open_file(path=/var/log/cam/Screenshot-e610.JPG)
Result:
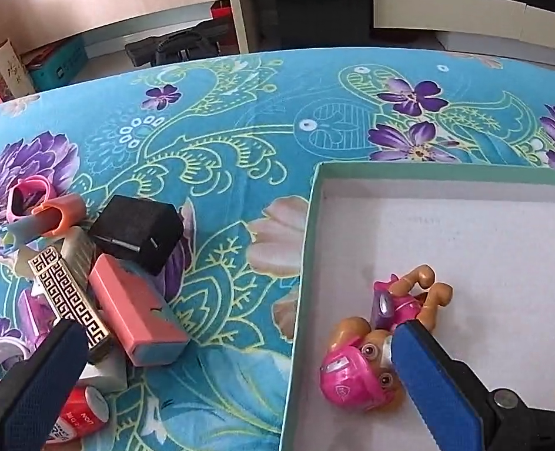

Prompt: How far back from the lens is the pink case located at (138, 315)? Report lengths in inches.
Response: 6.5 inches

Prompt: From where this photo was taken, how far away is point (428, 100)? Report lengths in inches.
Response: 11.7 inches

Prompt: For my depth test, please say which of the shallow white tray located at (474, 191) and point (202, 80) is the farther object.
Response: Point (202, 80)

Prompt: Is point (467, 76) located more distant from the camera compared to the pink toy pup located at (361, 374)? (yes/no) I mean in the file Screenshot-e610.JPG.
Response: Yes

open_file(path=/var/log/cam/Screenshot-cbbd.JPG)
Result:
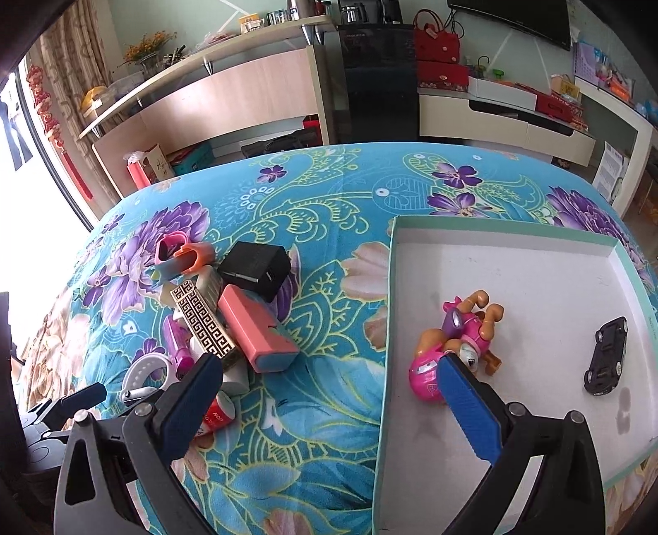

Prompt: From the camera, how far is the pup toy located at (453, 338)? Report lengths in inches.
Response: 5.3 inches

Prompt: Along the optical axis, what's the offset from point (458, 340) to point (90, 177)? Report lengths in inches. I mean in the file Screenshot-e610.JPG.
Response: 4.3 inches

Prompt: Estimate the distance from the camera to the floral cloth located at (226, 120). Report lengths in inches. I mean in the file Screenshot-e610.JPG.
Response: 11.9 inches

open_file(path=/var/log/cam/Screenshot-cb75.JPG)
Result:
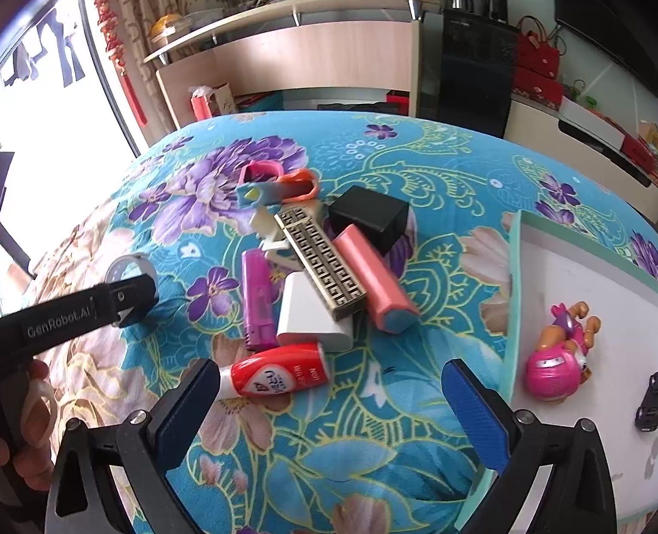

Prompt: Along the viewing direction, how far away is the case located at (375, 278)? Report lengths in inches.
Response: 5.4 inches

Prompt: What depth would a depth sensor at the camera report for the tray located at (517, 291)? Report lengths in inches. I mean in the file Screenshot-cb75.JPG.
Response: 5.2 inches

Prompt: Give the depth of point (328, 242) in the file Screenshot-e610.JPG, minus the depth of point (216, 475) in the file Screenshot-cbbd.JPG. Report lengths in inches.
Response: 4.2 inches

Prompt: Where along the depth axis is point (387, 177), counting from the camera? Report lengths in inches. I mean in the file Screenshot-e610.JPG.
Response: 8.8 inches

